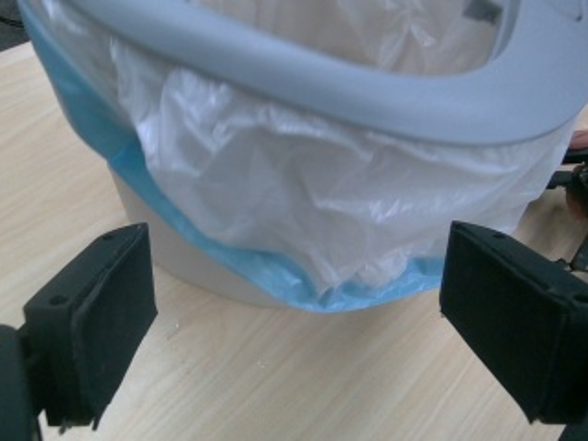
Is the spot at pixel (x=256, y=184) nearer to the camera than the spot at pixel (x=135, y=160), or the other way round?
spot at pixel (x=256, y=184)
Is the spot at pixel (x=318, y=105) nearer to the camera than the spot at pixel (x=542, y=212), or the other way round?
spot at pixel (x=318, y=105)
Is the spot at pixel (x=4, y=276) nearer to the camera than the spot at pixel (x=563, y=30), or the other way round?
spot at pixel (x=563, y=30)
